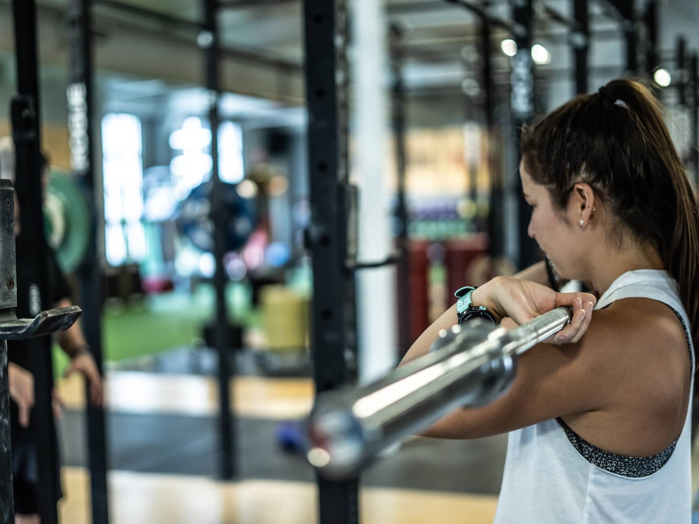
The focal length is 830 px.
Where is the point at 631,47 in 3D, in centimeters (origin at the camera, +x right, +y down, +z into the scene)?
(134, -102, 398)

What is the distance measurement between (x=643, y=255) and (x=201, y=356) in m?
8.10

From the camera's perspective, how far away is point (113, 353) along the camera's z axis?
9632mm

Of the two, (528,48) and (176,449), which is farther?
(176,449)

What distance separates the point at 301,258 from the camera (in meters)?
16.7

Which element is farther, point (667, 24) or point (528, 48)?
point (667, 24)

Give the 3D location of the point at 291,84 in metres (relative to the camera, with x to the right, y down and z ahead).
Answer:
(-0.78, -2.38, 11.15)

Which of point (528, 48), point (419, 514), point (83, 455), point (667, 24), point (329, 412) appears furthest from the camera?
point (667, 24)

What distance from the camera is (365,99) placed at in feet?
16.6

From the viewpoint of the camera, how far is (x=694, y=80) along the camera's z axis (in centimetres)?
658

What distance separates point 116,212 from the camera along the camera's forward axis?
546 inches

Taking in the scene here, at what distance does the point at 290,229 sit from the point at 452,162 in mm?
3868

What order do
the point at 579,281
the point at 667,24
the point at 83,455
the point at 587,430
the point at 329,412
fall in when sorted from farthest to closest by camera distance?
the point at 667,24
the point at 83,455
the point at 579,281
the point at 587,430
the point at 329,412

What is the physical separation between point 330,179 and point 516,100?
1608 mm

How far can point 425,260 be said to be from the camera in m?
7.35

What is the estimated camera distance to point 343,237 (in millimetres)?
1888

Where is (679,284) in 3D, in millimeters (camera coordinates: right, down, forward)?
(491, 34, 1246)

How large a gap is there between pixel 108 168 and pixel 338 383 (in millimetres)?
13475

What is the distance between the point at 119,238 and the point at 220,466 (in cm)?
1005

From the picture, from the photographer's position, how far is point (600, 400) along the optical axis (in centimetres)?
106

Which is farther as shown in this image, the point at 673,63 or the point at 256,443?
the point at 673,63

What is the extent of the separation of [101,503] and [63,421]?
3274mm

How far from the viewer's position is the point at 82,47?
11.1ft
